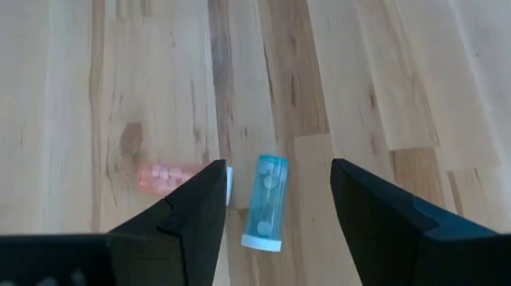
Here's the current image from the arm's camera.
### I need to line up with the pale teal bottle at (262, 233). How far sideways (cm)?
0.6 cm left

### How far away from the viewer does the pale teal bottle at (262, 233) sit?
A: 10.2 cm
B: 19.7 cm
B

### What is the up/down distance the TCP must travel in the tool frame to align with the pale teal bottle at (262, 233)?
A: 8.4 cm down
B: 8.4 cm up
A

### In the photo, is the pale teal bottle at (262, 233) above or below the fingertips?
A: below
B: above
A

